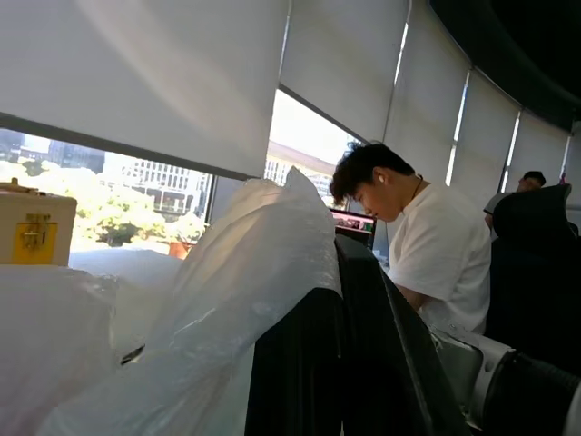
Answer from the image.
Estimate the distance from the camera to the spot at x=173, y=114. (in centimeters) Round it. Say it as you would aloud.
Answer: ninety-six centimetres
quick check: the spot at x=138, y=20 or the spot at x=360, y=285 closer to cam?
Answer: the spot at x=360, y=285
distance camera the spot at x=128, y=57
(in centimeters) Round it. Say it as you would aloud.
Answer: eighty-two centimetres
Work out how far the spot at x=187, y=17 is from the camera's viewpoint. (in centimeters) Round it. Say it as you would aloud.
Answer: ninety-three centimetres
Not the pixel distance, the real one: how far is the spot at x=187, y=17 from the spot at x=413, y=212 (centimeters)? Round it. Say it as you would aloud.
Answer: seventy-eight centimetres
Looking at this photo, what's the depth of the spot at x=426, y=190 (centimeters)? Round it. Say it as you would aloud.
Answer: ninety-three centimetres
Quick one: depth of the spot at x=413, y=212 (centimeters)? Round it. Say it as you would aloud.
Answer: ninety-one centimetres
